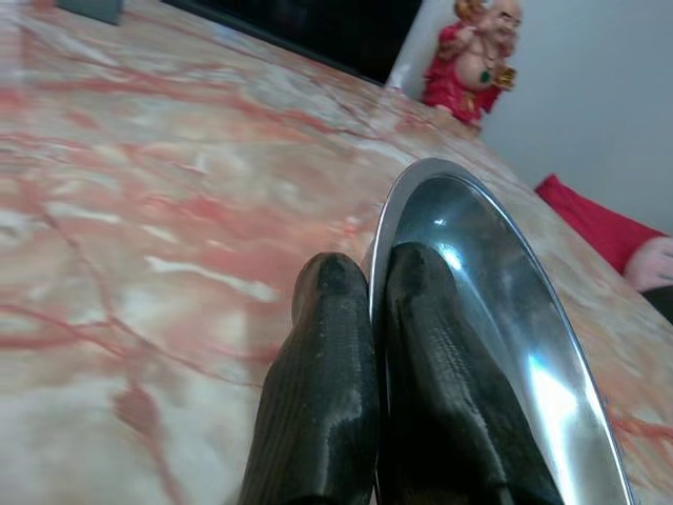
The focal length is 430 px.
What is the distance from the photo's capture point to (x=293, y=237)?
0.31 m

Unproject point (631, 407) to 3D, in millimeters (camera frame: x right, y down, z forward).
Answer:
(218, 116, 316)

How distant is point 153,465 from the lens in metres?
0.16

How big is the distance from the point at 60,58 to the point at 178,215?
24.7 cm

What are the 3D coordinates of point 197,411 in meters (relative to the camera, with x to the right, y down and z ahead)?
(-0.060, 0.067, 0.179)

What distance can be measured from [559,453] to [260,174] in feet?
0.94

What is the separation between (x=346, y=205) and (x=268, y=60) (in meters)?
0.42

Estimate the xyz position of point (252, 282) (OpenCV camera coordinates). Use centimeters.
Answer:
(-5.2, 1.8, 25.6)

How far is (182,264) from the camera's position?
244 millimetres

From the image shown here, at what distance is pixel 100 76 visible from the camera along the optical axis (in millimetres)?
394

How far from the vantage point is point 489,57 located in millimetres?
1379

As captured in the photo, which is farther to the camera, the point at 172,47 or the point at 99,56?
the point at 172,47

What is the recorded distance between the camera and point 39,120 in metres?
0.30

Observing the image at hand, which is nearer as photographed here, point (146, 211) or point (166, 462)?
point (166, 462)

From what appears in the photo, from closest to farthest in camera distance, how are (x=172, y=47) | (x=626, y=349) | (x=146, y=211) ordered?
(x=146, y=211) < (x=626, y=349) < (x=172, y=47)

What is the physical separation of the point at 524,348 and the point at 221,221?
0.20 m

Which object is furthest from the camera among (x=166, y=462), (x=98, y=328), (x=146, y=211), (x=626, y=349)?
(x=626, y=349)

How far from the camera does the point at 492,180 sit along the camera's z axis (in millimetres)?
653

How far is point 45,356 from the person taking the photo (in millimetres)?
173

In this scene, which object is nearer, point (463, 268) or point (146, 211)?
point (463, 268)

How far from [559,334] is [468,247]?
0.07 meters

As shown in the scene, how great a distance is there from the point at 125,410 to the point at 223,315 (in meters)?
0.07

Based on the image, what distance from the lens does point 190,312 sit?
0.22m
